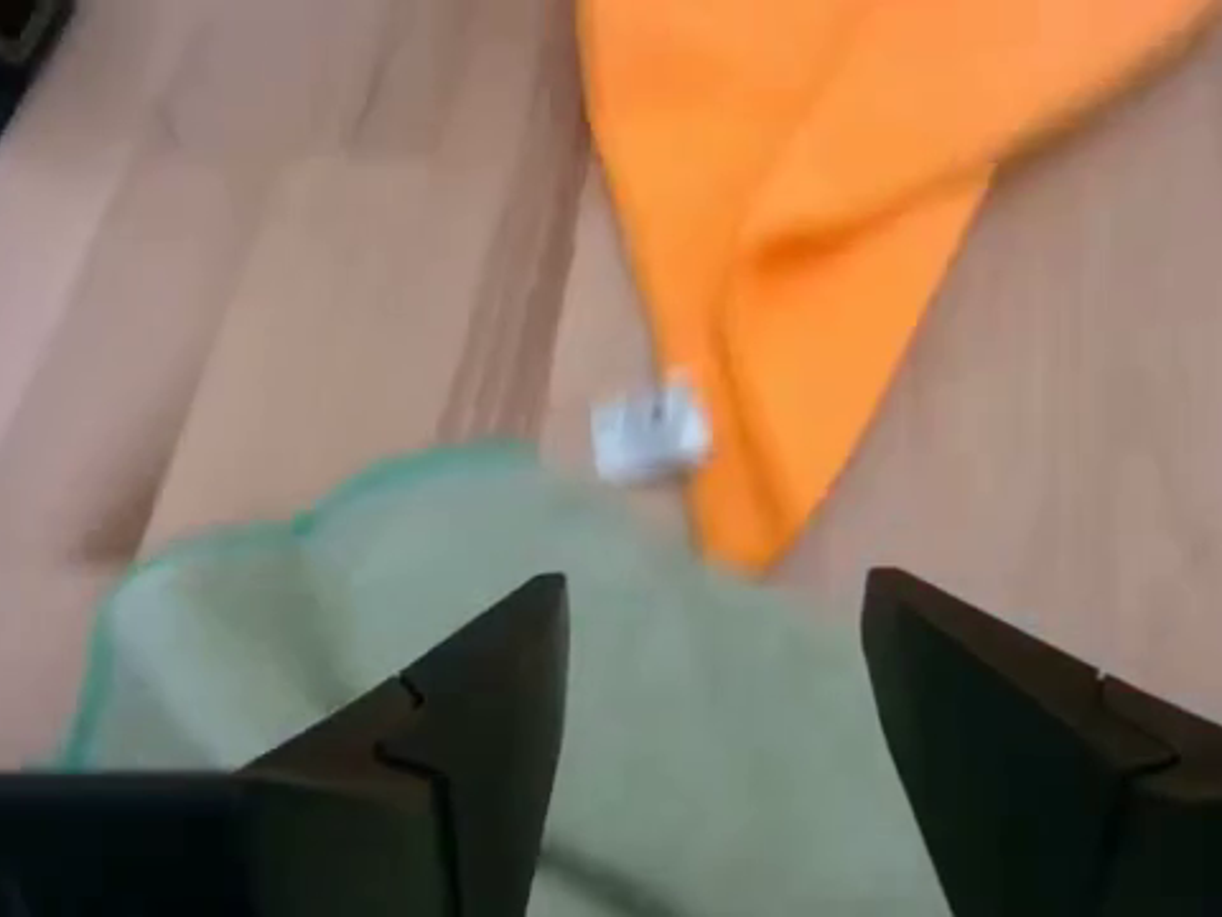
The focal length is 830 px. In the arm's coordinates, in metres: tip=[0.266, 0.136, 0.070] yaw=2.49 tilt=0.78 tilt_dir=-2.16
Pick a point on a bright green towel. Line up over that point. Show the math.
Bright green towel: at (729, 803)
Spot straight below the gripper: (704, 695)
Error right in the image ≈ 0.005 m
Error up in the image ≈ -0.023 m
Image right, in the arm's axes = (cos(yaw), sin(yaw)) = (cos(2.49), sin(2.49)) = (-0.795, 0.606)
Image up, in the arm's axes = (-sin(yaw), cos(yaw)) = (-0.606, -0.795)
Move = error right × image right + error up × image up = 0.005 × (-0.795, 0.606) + (-0.023) × (-0.606, -0.795) = (0.010, 0.021) m
Target = tip + move = (0.266, 0.136) + (0.010, 0.021) = (0.276, 0.157) m
Distance to move = √(0.010² + 0.021²) = 0.023 m
Lined up before the move (within 0.02 m)? 0.023 ≥ 0.02, so no
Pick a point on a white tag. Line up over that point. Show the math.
White tag: at (650, 429)
Spot straight below the gripper: (704, 695)
Error right in the image ≈ -0.013 m
Error up in the image ≈ 0.066 m
Image right, in the arm's axes = (cos(yaw), sin(yaw)) = (cos(2.49), sin(2.49)) = (-0.795, 0.606)
Image up, in the arm's axes = (-sin(yaw), cos(yaw)) = (-0.606, -0.795)
Move = error right × image right + error up × image up = -0.013 × (-0.795, 0.606) + 0.066 × (-0.606, -0.795) = (-0.030, -0.060) m
Target = tip + move = (0.266, 0.136) + (-0.030, -0.060) = (0.236, 0.076) m
Distance to move = √((-0.030)² + (-0.060)²) = 0.067 m
Lined up before the move (within 0.02 m)? 0.067 ≥ 0.02, so no
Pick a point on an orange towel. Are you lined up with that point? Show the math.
Orange towel: at (810, 123)
Spot straight below the gripper: (704, 695)
Error right in the image ≈ 0.036 m
Error up in the image ≈ 0.166 m
Image right, in the arm's axes = (cos(yaw), sin(yaw)) = (cos(2.49), sin(2.49)) = (-0.795, 0.606)
Image up, in the arm's axes = (-sin(yaw), cos(yaw)) = (-0.606, -0.795)
Move = error right × image right + error up × image up = 0.036 × (-0.795, 0.606) + 0.166 × (-0.606, -0.795) = (-0.129, -0.110) m
Target = tip + move = (0.266, 0.136) + (-0.129, -0.110) = (0.137, 0.026) m
Distance to move = √((-0.129)² + (-0.110)²) = 0.170 m
Lined up (within 0.02 m)? 0.170 ≥ 0.02, so no
